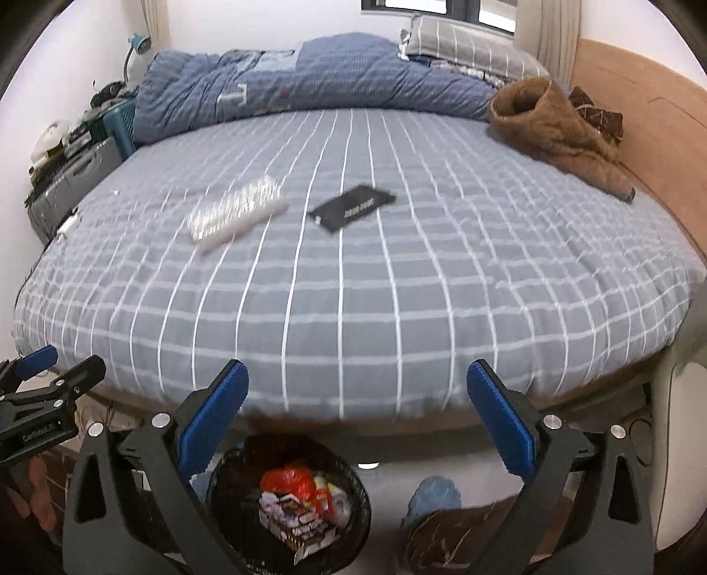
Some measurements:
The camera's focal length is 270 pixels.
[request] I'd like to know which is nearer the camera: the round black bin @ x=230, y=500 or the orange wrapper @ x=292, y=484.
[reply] The round black bin
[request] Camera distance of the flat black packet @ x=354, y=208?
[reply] 35.8 cm
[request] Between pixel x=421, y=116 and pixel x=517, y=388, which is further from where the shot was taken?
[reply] Pixel x=421, y=116
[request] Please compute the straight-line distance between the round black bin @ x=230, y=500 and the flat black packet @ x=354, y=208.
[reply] 55.8 cm
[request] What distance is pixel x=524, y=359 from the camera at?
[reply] 22.6 cm
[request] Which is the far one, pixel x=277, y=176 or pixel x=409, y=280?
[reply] Pixel x=277, y=176
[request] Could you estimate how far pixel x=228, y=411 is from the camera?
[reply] 8.6 cm
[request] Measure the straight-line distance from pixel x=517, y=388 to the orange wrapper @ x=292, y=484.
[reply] 46.2 cm
